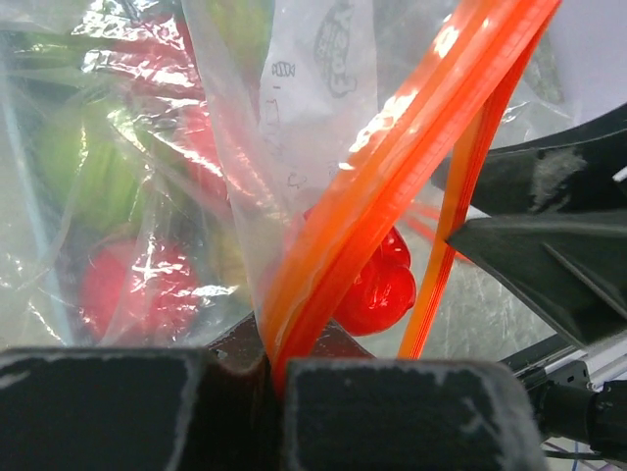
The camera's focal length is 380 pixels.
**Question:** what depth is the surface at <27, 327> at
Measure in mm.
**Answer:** 270 millimeters

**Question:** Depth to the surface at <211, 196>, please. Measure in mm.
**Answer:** 326 millimeters

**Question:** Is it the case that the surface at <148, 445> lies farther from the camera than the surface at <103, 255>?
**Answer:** no

